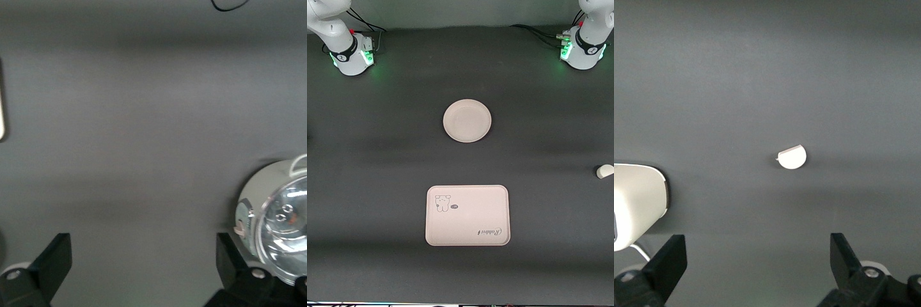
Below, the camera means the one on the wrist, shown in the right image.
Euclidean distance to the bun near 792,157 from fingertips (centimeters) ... 39.6
